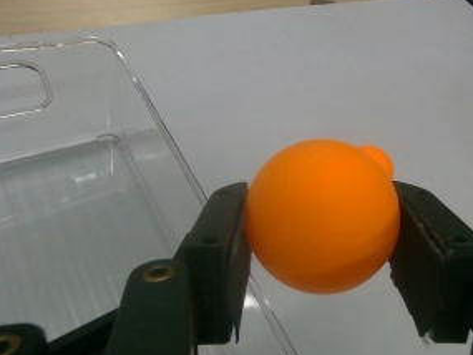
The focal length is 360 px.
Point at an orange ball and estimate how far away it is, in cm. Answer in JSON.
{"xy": [321, 209], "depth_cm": 7.1}
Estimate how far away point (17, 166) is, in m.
0.22
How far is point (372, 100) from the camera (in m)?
0.35
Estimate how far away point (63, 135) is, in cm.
23.9
